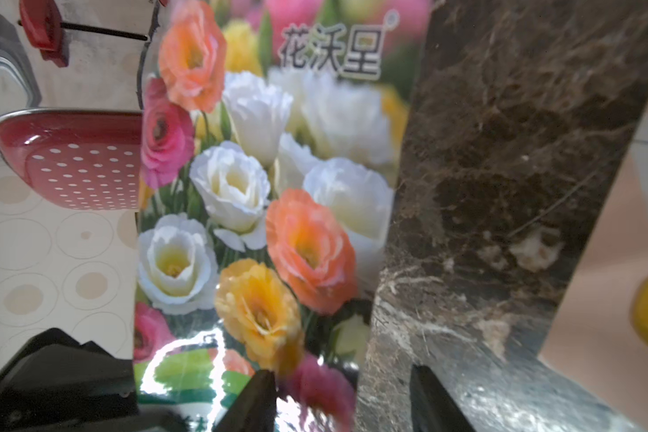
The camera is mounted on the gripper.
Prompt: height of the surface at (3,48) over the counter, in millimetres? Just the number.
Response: 174

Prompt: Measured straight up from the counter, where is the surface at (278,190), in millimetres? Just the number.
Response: 74

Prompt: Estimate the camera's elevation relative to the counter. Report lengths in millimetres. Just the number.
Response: 108

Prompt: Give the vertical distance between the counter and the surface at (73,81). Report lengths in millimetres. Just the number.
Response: 136

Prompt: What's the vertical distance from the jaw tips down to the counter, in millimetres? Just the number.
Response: 59

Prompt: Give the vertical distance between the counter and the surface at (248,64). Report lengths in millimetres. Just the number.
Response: 78

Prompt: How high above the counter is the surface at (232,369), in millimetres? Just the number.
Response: 86

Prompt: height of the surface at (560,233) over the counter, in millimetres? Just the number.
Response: 0

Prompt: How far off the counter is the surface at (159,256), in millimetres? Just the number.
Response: 103

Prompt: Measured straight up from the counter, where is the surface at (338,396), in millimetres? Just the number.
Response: 67

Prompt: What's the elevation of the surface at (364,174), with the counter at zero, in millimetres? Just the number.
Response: 62

